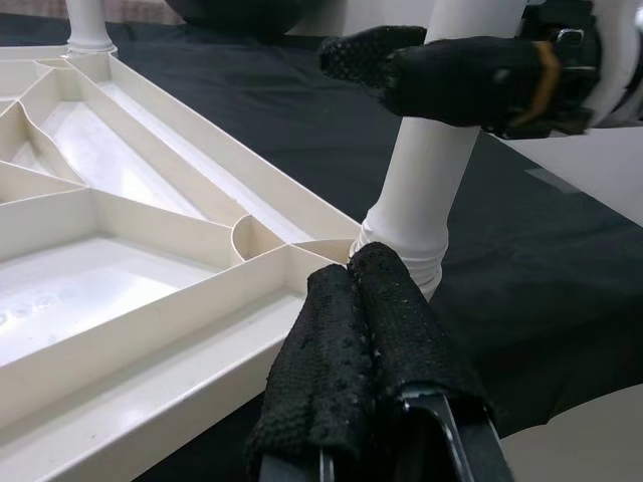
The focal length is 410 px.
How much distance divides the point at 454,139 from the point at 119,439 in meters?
0.17

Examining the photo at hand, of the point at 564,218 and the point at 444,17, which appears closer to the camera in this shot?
the point at 444,17

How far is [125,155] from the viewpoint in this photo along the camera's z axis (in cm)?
35.9

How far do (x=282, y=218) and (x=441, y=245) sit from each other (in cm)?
13.3

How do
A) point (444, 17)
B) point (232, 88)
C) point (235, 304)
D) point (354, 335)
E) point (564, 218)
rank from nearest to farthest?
point (354, 335) → point (444, 17) → point (235, 304) → point (564, 218) → point (232, 88)

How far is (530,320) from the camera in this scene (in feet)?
0.89

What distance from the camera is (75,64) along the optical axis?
0.45m

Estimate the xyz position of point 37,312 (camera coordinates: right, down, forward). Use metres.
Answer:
(-0.142, 0.036, 0.203)

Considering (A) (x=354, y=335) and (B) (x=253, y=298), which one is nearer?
(A) (x=354, y=335)

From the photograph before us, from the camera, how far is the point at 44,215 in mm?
229

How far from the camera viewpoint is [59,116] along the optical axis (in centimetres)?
39.7

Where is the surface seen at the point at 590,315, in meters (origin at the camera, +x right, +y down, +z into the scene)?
(0.188, 0.054, 0.289)

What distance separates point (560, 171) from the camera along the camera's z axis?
1.723ft

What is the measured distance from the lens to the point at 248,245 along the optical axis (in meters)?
0.25

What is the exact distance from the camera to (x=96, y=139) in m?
0.37

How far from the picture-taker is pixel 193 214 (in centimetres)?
30.6

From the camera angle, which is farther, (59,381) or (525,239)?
(525,239)

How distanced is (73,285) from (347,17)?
0.89m

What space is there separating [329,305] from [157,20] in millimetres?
976

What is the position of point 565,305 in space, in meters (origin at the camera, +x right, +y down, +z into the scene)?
(0.172, 0.047, 0.293)

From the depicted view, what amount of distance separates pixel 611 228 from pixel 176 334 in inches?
17.25

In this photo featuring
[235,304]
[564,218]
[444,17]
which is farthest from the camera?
[564,218]

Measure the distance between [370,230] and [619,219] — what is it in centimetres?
37.7
